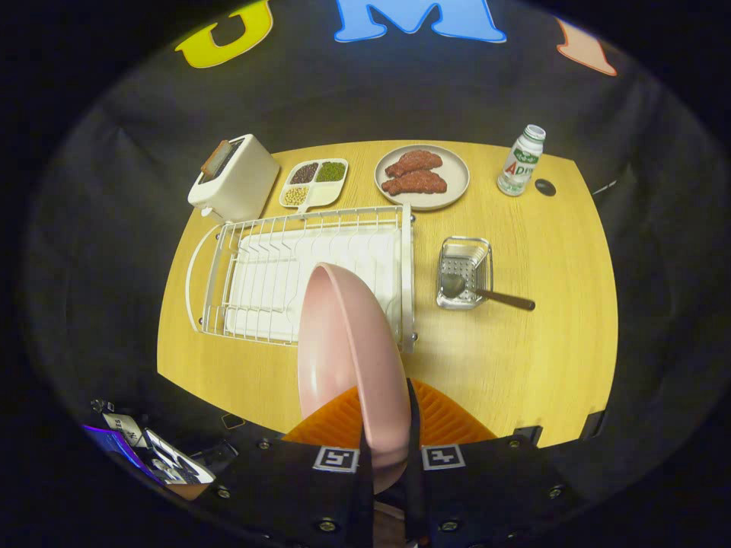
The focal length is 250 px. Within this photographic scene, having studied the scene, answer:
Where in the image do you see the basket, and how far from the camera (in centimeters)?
(465,270), 38.3 centimeters

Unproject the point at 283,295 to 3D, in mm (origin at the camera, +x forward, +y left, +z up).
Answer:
(463, 159, -46)

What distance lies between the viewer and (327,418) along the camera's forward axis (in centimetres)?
9.3

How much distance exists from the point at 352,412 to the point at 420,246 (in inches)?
15.13

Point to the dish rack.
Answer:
[307,266]

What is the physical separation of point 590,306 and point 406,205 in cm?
40.4

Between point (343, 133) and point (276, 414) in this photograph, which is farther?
point (343, 133)

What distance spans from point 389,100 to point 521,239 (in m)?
0.46

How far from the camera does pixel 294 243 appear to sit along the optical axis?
497 millimetres

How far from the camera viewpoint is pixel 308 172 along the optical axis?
55.9cm

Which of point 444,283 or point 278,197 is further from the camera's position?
point 278,197

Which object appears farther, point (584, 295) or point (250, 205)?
point (250, 205)

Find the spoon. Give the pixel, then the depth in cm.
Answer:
(486, 292), 28.9 cm

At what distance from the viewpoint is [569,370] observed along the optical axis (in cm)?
29.6

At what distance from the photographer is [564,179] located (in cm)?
41.5

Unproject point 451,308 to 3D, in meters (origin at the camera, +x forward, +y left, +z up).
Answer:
(0.386, -0.139, -0.065)

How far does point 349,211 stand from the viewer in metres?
0.41

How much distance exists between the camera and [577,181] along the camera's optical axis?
0.40 metres

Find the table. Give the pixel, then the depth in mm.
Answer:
[543,342], 330 mm

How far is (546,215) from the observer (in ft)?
1.32

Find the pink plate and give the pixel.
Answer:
[352,365]

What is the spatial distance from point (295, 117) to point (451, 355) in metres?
0.71
